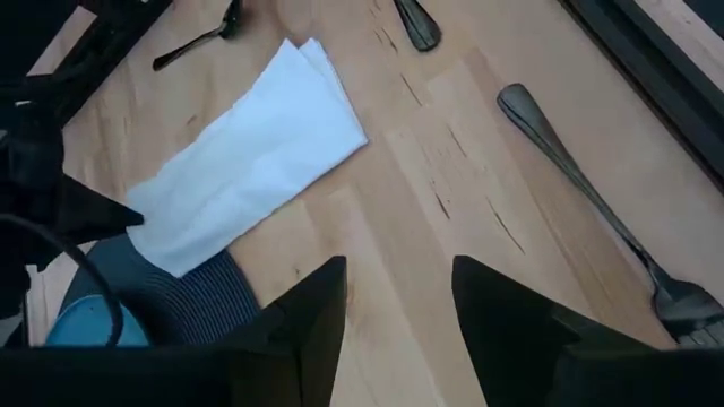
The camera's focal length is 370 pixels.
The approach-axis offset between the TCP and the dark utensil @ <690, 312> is 0.05 meters.
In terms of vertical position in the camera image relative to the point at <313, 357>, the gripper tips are further up.
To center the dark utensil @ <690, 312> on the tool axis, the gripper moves 0.15 meters to the right and 0.06 meters down.
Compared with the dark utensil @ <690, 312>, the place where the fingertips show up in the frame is higher.
